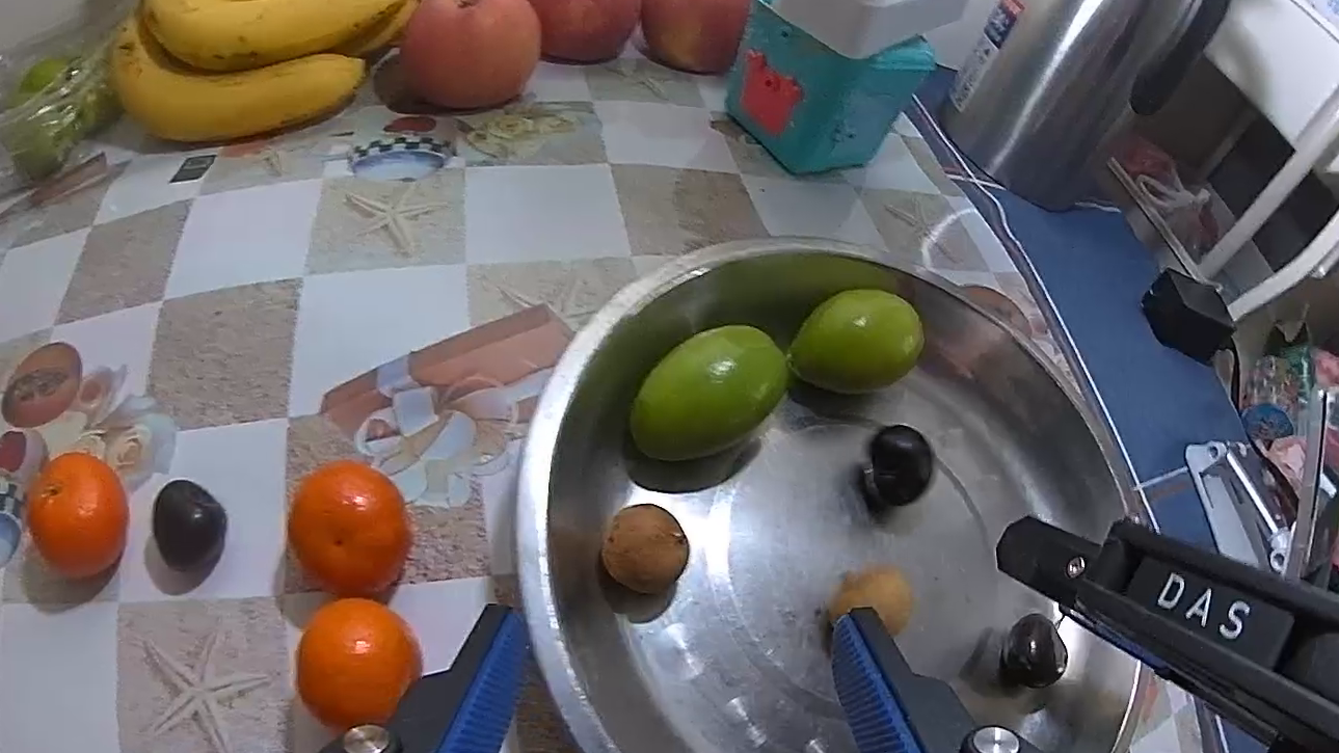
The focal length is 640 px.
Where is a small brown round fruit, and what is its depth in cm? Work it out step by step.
Position in the image: (642, 553)
Endpoints: (630, 588), (662, 508)
Apparent size = sqrt((662 - 630)**2 + (588 - 508)**2) = 86 px
Real size ~ 2.4 cm
Depth = focal length * real size / apparent size = 640 * 2.4 / 86 = 17.9 cm
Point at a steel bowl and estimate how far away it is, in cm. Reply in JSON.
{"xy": [700, 698], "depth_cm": 17.6}
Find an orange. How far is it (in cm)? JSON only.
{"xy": [359, 651], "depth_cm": 13.3}
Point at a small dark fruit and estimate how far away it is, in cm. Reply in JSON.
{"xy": [186, 520], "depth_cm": 14.6}
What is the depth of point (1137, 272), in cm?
36.7
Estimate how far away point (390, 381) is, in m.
0.201
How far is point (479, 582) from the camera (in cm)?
18.0
